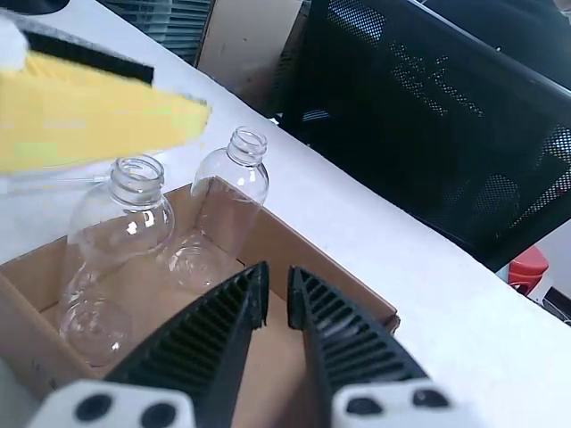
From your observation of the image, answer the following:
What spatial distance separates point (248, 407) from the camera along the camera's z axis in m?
0.22

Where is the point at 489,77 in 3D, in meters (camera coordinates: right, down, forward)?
(0.246, -0.155, 0.479)

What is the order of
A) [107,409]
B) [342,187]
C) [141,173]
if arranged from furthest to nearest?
[342,187] > [141,173] > [107,409]

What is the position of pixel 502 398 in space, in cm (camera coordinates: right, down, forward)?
(16.7, 14.3, 30.5)

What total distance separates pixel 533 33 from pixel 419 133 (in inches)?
8.25

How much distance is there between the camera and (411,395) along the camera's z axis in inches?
3.16

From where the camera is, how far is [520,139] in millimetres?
497

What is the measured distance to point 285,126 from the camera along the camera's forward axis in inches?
25.46

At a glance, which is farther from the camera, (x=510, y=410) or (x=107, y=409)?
(x=510, y=410)

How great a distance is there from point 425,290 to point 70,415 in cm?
35.8

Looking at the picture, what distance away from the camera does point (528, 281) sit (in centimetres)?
124.1

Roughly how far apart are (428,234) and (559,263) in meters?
1.57

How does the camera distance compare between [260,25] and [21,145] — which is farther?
[260,25]

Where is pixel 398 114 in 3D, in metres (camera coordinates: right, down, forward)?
(0.160, -0.128, 0.553)

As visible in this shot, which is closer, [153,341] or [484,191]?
[153,341]

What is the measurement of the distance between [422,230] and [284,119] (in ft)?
0.94

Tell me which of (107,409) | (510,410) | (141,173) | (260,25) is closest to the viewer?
(107,409)

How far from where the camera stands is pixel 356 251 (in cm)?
38.5

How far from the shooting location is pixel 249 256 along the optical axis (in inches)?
11.18

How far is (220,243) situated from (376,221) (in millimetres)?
256

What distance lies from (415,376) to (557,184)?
0.52 metres

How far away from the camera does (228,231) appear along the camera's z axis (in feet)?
0.76

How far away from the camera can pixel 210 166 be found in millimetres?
211
